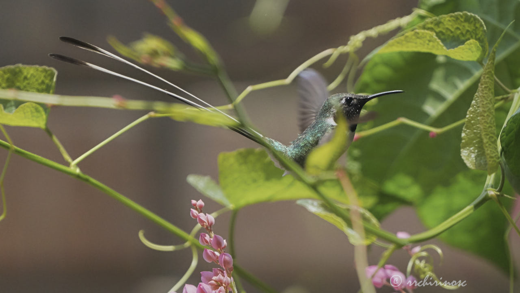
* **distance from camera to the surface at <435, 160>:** 332mm
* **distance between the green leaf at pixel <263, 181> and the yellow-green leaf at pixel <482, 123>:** 91mm
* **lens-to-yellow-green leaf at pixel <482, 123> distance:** 240mm
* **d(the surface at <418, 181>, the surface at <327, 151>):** 153mm
